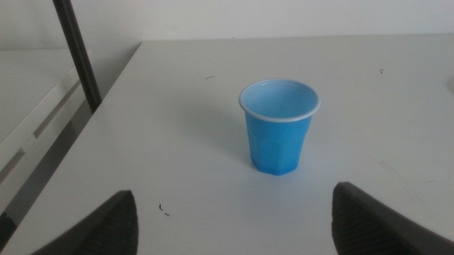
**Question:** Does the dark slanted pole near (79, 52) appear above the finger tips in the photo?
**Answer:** Yes.

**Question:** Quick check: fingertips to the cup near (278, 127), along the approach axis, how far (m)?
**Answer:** 0.163 m.

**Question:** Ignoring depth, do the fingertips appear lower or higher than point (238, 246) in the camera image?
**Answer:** Higher.

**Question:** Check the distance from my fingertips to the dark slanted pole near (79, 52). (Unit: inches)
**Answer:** 15.2 in.

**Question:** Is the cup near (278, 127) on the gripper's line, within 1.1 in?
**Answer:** No.

